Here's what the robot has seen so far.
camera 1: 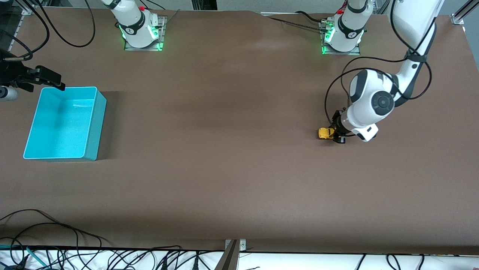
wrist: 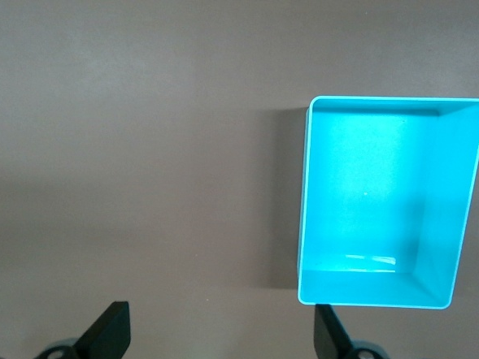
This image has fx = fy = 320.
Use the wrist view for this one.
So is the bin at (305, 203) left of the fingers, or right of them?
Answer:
right
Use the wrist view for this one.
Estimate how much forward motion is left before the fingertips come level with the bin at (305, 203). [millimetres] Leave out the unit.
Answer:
301
